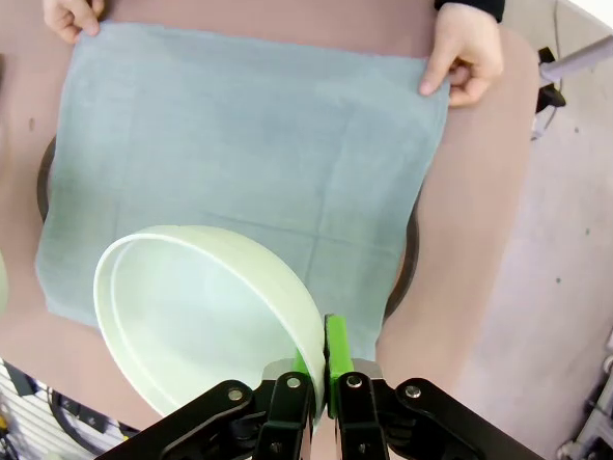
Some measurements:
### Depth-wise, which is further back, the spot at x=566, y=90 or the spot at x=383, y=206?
the spot at x=566, y=90

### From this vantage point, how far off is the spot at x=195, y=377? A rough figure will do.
17 centimetres

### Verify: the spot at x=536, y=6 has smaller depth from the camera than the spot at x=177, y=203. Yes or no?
no

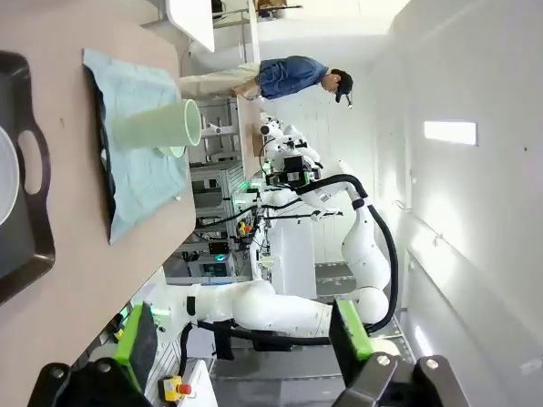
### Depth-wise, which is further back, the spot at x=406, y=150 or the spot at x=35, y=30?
the spot at x=406, y=150

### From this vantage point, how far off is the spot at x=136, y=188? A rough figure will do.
66 centimetres

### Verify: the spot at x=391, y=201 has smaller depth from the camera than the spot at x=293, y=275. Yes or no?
no

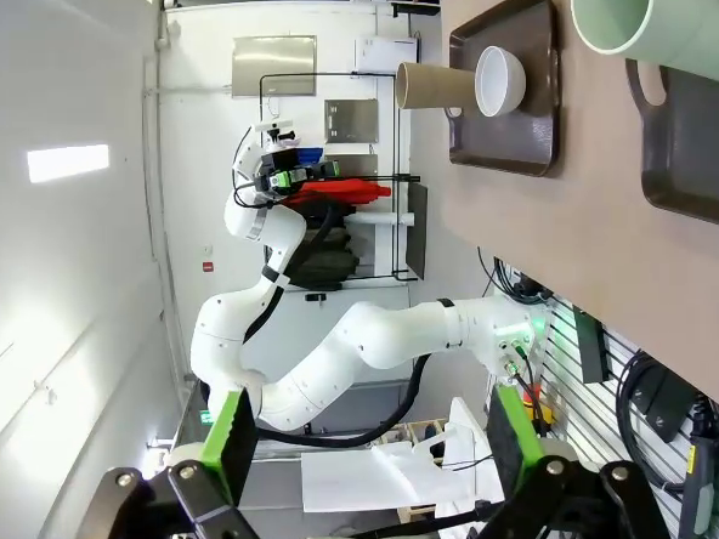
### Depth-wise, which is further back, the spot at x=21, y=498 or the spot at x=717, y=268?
the spot at x=21, y=498

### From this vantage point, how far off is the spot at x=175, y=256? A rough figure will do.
436 centimetres

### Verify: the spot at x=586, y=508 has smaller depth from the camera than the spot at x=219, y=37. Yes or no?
yes

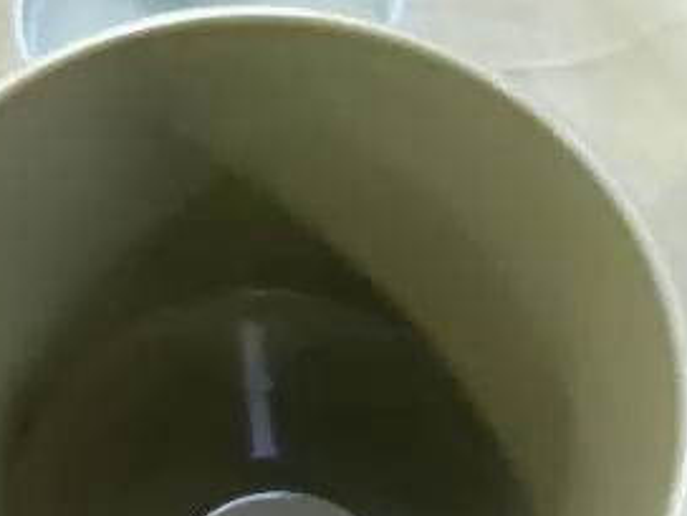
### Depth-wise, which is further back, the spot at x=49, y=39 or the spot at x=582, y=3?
the spot at x=582, y=3

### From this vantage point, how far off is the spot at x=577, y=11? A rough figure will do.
32 centimetres

